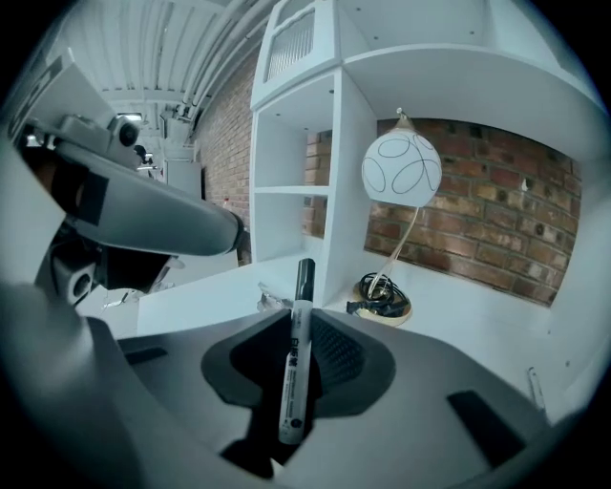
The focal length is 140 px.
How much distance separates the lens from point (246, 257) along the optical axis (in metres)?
1.061

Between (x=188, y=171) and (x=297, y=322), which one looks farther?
(x=188, y=171)

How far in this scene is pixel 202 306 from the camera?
267 mm

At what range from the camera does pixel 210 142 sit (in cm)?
154.7

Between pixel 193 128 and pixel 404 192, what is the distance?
398.1cm

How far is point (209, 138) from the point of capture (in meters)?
1.576

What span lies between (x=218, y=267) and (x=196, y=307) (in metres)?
0.844

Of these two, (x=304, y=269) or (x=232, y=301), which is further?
(x=232, y=301)

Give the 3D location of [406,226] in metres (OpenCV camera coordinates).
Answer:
(0.327, -0.036, 0.408)

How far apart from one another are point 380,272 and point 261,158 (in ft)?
1.403

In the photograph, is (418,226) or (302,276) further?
(418,226)

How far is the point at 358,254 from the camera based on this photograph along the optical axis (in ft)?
1.328

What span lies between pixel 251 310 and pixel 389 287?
30.9 centimetres

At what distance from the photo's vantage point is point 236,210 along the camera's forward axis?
1.194 meters

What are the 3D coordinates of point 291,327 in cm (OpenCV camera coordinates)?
(-1.0, 7.0, 10.2)

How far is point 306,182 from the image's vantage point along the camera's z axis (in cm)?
64.1

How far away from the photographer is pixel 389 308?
0.236 m
